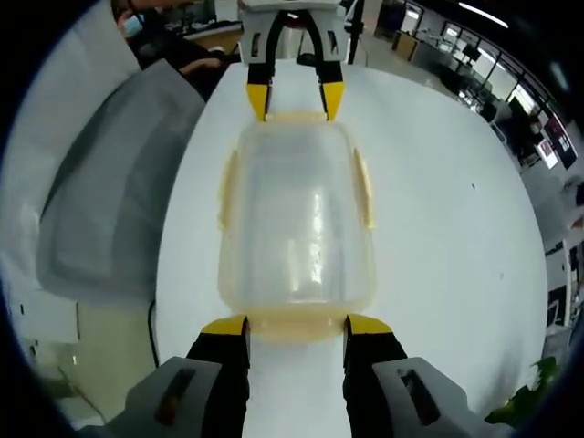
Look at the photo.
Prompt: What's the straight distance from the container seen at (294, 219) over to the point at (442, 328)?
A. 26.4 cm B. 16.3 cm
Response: A. 26.4 cm

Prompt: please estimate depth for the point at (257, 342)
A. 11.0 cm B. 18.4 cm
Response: B. 18.4 cm

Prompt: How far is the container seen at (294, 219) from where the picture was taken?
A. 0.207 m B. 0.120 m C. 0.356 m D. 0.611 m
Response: A. 0.207 m

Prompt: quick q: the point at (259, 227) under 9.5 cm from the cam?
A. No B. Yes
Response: A. No

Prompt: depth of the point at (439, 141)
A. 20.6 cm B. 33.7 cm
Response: B. 33.7 cm

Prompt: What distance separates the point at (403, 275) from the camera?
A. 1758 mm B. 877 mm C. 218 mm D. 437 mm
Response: C. 218 mm

